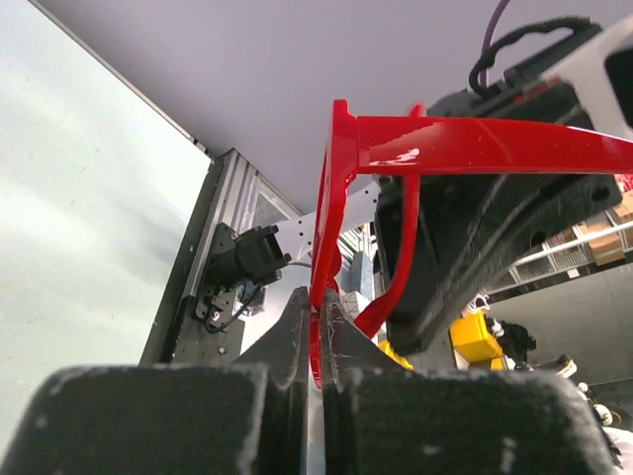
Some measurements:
Tell me by how much the point at 177,291 is farther from the camera than the point at 41,302. A rough figure will do. Looks like 0.16 m.
Between the point at 383,395 and the point at 3,346, which is further from where the shot was taken? The point at 3,346 is the more distant one.
Would you say the point at 522,229 is behind the point at 366,32, depth-wise, from the camera's view? no
In the actual world, the point at 177,291 is how far from the point at 50,267? A rough figure will do. 0.18 m or so.
